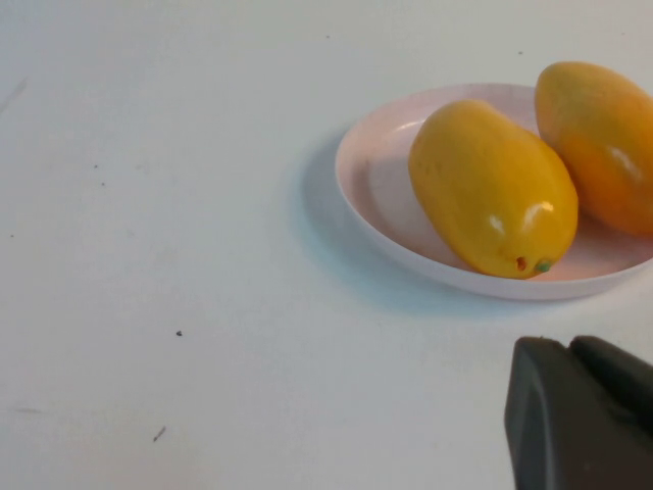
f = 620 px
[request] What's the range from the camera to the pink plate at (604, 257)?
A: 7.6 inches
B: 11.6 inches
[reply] B
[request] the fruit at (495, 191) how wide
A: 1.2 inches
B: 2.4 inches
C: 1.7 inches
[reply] B
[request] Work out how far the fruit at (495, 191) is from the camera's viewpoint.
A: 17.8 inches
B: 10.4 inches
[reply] B
